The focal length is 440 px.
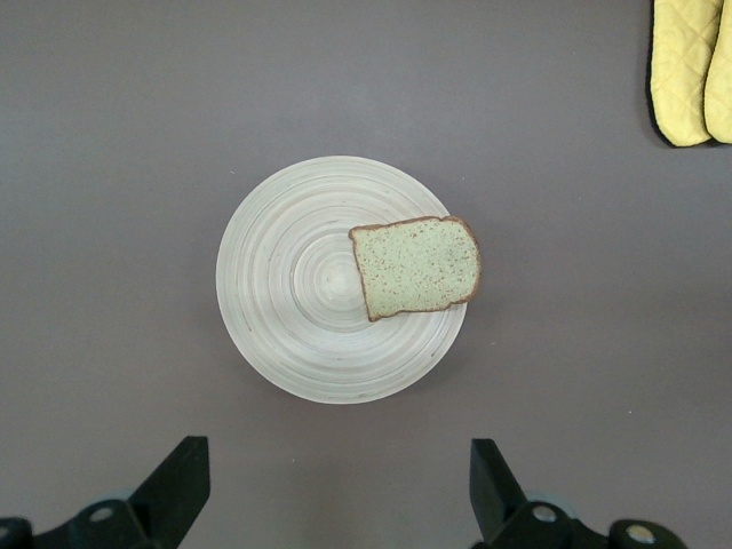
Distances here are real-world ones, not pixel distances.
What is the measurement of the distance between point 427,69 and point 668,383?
507mm

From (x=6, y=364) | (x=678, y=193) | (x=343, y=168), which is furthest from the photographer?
(x=6, y=364)

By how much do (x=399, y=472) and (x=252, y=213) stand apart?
0.39m

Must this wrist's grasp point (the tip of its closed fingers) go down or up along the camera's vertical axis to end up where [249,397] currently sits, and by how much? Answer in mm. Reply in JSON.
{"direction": "down", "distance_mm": 94}

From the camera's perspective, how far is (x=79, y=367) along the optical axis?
57.6 cm

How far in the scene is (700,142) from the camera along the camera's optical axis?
515 millimetres

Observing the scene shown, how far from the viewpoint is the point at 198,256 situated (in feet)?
1.82

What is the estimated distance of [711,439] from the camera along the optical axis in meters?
0.59

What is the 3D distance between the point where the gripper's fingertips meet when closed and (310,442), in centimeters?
46.4

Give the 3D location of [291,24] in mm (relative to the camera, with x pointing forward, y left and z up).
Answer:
(506, 90, 293)

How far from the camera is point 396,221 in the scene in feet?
1.73

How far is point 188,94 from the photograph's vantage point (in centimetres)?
51.9

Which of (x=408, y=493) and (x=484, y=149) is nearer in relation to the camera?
(x=484, y=149)

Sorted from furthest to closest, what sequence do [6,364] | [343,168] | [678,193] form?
[6,364]
[678,193]
[343,168]

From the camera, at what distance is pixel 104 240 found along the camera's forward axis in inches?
21.60

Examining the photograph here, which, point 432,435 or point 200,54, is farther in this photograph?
point 432,435

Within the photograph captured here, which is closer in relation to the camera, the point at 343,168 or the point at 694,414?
the point at 343,168

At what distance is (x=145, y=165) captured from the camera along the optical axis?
0.53m

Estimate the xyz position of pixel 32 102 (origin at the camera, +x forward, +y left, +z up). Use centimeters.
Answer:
(52.0, 39.9, 21.0)

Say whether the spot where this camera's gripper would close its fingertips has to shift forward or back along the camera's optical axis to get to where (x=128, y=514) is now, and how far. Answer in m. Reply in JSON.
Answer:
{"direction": "back", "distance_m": 0.060}

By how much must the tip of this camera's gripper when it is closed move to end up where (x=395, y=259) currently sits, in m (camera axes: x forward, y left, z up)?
(0.350, -0.040, 0.086)

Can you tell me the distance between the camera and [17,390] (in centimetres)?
58.1

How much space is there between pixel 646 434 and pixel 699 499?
12.7cm

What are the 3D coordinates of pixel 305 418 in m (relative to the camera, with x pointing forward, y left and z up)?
(0.591, 0.085, -0.185)

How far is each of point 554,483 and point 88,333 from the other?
65.3 centimetres

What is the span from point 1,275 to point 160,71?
1.072 ft

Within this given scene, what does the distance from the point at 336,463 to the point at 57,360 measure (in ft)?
1.28
